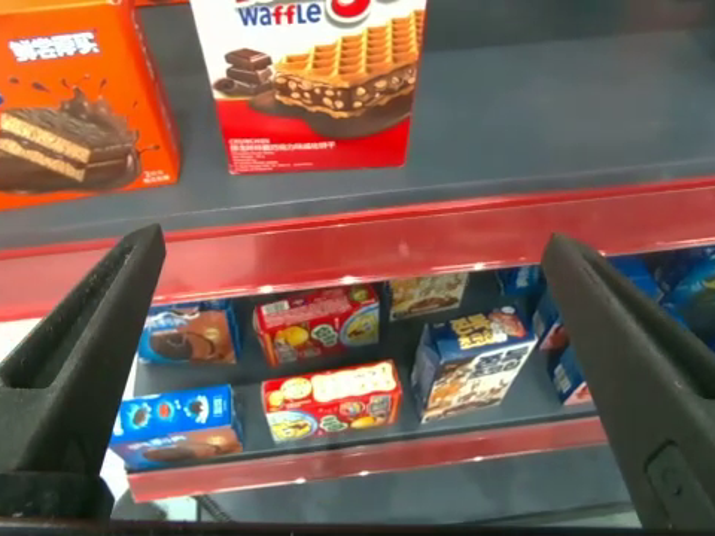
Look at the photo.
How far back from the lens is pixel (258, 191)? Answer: around 25.4 cm
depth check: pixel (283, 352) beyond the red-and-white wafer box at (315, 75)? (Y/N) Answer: Y
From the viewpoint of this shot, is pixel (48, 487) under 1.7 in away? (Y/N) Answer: N
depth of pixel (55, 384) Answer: around 7.4 cm
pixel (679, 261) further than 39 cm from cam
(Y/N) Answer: Y
